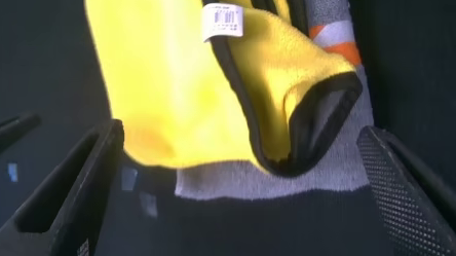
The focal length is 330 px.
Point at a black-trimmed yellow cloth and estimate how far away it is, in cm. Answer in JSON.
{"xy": [248, 98], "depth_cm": 18.1}
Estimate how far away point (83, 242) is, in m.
0.091
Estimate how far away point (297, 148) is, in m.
0.194
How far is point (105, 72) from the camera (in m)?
0.251
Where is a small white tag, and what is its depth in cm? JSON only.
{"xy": [222, 15], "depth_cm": 17.5}
